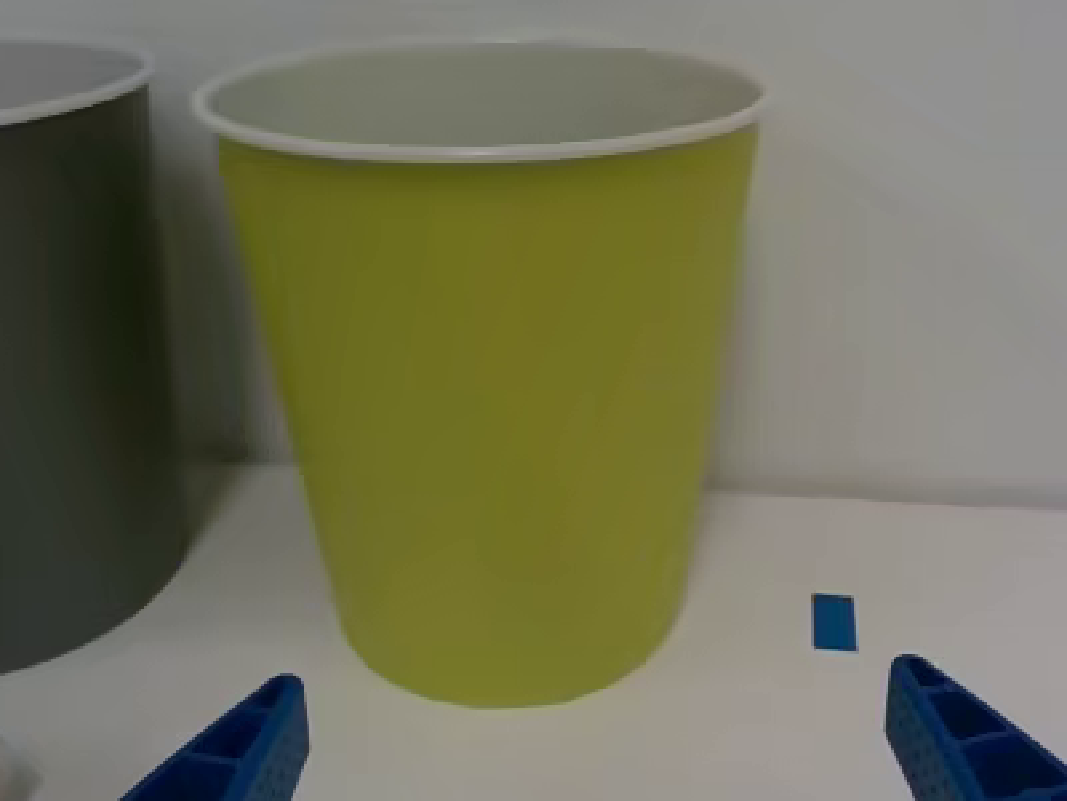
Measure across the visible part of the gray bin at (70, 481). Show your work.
Physical size ≈ 25.6 cm
Opposite edges: (74, 46), (74, 644)
Size in pixels = 644 - 46 = 598 px
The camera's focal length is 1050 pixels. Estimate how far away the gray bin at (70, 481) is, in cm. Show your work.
Depth = focal length × physical size / size in pixels = 1050 × 25.6 / 598 = 44.9 cm
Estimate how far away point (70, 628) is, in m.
0.438
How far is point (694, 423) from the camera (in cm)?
39.8
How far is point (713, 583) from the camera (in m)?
0.490
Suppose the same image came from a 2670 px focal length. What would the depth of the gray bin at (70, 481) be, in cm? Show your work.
Depth = focal length × physical size / size in pixels = 2670 × 25.6 / 598 = 114.3 cm
